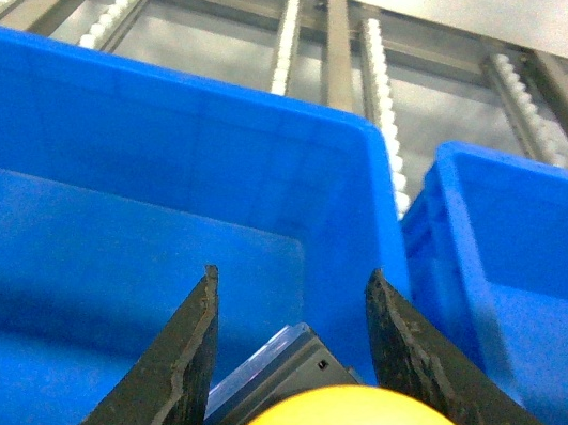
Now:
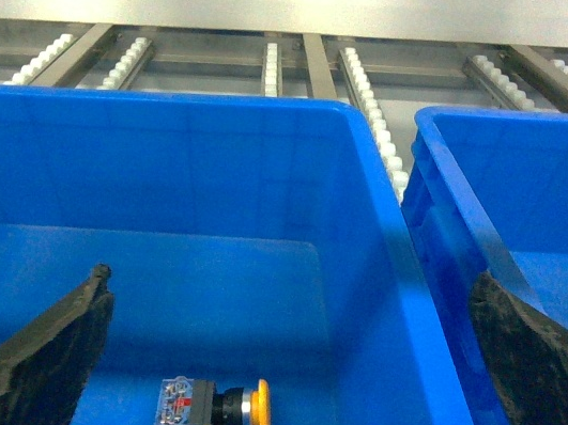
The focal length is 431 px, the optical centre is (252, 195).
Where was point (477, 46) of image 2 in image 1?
[501, 44]
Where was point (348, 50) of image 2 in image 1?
[371, 22]
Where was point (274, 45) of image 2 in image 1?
[296, 0]
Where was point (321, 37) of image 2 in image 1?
[347, 2]
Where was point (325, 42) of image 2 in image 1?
[350, 7]
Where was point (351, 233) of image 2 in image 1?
[347, 261]
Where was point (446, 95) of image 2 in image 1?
[457, 88]
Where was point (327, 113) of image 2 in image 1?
[348, 128]
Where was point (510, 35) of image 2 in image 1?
[536, 38]
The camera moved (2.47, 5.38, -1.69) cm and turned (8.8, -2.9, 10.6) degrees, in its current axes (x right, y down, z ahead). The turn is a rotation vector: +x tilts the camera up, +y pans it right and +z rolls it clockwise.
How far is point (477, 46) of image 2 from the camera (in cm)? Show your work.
Same point in image 1: (501, 44)
Lens distortion: small
With the camera's turn undone = (501, 44) rotated by (-8.8, 2.9, -10.6) degrees = (492, 68)
Disparity in y = 68 - 46 = 22 px
Pixels from centre = 68 - 195 = -127 px
Depth = (focal length * move down - pixels from centre * move ahead) / disparity = (431 * 5.38 - (-127) * (-1.69)) / 22 = (2318.78 - 214.63) / 22 = 2104.15 / 22 = 95.6 cm
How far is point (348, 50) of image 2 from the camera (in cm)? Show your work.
Same point in image 1: (371, 22)
Lens distortion: small
With the camera's turn undone = (371, 22) rotated by (-8.8, 2.9, -10.6) degrees = (361, 73)
Disparity in y = 73 - 50 = 23 px
Pixels from centre = 73 - 195 = -122 px
Depth = (focal length * move down - pixels from centre * move ahead) / disparity = (431 * 5.38 - (-122) * (-1.69)) / 23 = (2318.78 - 206.18) / 23 = 2112.6 / 23 = 91.9 cm
